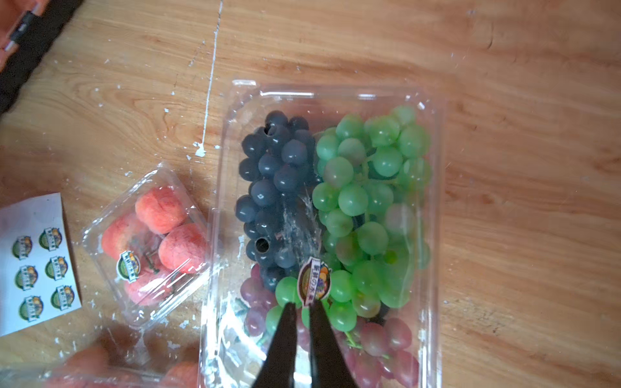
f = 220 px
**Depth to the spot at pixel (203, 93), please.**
23.2 centimeters

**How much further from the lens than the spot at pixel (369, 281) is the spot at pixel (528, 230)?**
6.0 centimeters

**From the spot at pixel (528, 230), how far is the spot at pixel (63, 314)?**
47.0 centimeters

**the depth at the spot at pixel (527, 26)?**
20.5 centimeters

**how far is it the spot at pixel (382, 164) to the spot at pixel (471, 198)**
12.2 centimeters

